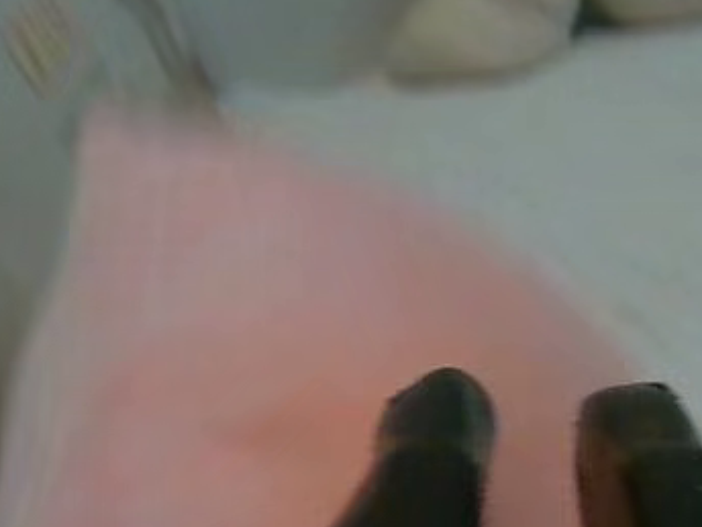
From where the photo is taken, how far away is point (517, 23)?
41.05 inches

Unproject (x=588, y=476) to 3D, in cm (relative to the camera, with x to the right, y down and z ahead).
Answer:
(2.4, 2.1, 7.9)

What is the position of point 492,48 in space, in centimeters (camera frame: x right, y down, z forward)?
(17.6, -26.4, 102.9)

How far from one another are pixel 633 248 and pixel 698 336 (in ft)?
0.42

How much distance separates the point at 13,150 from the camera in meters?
0.49

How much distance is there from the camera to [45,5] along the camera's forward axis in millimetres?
685

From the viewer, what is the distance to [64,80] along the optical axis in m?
0.64

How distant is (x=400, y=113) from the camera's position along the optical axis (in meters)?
0.99

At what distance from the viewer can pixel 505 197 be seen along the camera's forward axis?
2.430 ft

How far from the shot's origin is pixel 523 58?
1.03 m

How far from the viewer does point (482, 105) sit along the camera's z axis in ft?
3.12

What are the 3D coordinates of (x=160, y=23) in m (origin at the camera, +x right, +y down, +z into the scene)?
(-0.228, -0.292, 1.085)

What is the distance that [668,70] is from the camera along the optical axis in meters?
0.92
